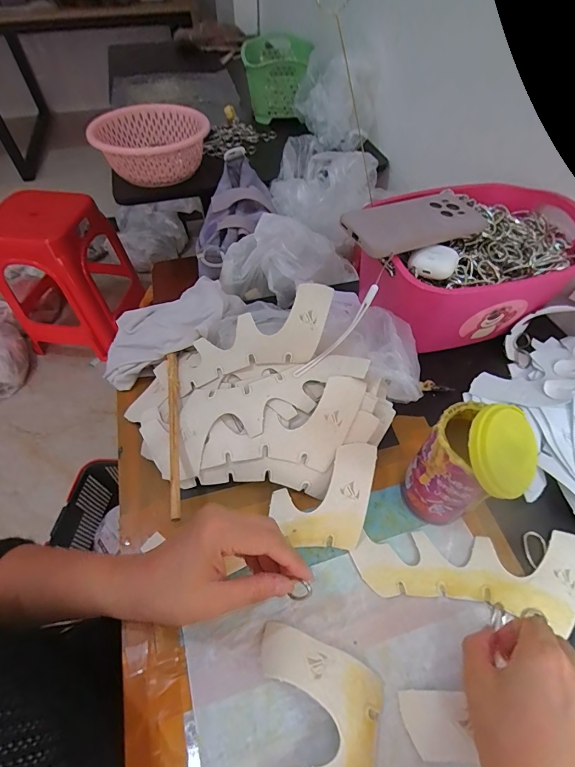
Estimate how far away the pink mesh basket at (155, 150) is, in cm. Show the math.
Opposite edges: (85, 133), (209, 133)
True size ≈ 25.3 cm
Apparent size = 209 - 85 = 124 px
Focal length ≈ 370 px
Distance from the camera = focal length × true size / apparent size = 370 × 25.3 / 124 = 75.5 cm
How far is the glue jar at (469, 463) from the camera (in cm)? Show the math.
Opposite edges: (407, 469), (537, 469)
True size ≈ 10.9 cm
Apparent size = 537 - 407 = 130 px
Distance from the camera = focal length × true size / apparent size = 370 × 10.9 / 130 = 31.0 cm
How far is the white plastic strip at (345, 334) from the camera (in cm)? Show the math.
Opposite edges: (378, 288), (298, 377)
True size ≈ 13.1 cm
Apparent size = √((378 - 298)² + (377 - 288)²) = 120 px
Distance from the camera = focal length × true size / apparent size = 370 × 13.1 / 120 = 40.4 cm
